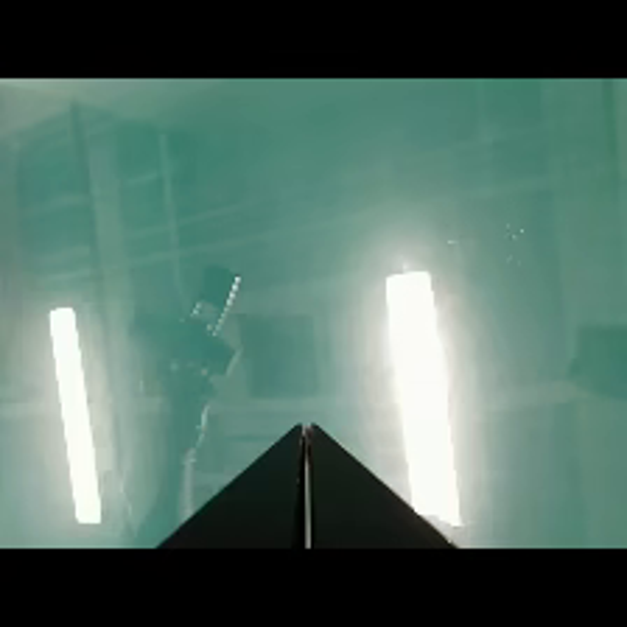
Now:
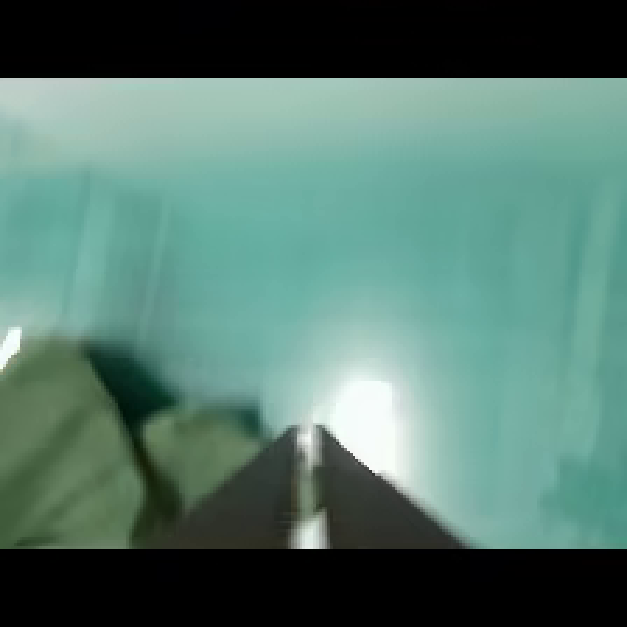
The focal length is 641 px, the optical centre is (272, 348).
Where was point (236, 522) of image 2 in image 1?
on the gripper
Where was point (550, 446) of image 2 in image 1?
[517, 315]
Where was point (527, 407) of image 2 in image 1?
[477, 268]
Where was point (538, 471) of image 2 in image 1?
[509, 354]
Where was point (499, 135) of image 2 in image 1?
out of view
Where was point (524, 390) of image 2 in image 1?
[469, 245]
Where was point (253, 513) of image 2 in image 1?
on the gripper
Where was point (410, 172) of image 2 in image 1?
out of view
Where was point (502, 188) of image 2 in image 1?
out of view
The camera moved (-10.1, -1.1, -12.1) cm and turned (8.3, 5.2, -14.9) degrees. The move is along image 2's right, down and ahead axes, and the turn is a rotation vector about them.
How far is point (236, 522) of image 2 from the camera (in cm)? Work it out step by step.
Match in image 1: it moves with the camera, so can't triangulate
Depth ≈ 11.1 cm
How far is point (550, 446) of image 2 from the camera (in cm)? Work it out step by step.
Match in image 1: (517, 315)
Lens distortion: small
Corrected for the turn = (517, 315) rotated by (-8.3, -5.2, 14.9) degrees = (443, 462)
Shift in x = 443 - 550 = -107 px
Pixels from centre = 443 - 272 = 171 px
Depth = (focal length × move right - pixels from centre × move ahead) / shift = (641 × (-10.1) - 171 × (-12.1)) / (-107) = (-6474.1 - (-2069.1)) / (-107) = -4405 / (-107) = 41.2 cm
